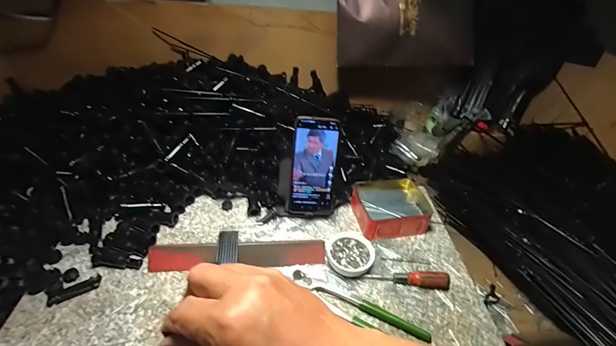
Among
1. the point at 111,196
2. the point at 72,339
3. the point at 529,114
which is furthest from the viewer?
the point at 529,114

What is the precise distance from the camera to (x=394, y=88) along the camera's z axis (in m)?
0.835

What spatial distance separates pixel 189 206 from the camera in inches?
24.06

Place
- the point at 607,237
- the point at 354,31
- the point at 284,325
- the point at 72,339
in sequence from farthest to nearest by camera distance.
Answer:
1. the point at 354,31
2. the point at 607,237
3. the point at 72,339
4. the point at 284,325

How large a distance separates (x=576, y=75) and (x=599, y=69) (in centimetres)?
6.0

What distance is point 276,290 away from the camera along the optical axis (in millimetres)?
189

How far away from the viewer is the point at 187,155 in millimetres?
645

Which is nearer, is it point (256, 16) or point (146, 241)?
point (146, 241)

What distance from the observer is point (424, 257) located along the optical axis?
0.558m

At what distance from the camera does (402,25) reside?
2.138ft

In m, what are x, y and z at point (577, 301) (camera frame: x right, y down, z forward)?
(0.377, 0.179, 0.462)

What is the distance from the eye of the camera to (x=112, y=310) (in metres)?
0.450

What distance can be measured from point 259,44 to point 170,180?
37.9cm

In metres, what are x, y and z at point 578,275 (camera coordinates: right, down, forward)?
(0.387, 0.146, 0.471)

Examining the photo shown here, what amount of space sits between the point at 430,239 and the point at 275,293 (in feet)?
1.542

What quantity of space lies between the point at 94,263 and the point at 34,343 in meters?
0.118

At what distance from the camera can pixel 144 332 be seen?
0.430 meters

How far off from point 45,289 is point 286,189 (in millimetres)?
367

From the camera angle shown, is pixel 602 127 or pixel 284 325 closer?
pixel 284 325

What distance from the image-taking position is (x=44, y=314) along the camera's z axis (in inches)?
17.40

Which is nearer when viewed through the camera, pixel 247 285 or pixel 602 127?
pixel 247 285

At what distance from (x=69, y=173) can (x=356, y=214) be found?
0.515 m

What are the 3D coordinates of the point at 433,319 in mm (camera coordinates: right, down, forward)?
(177, 207, 469)
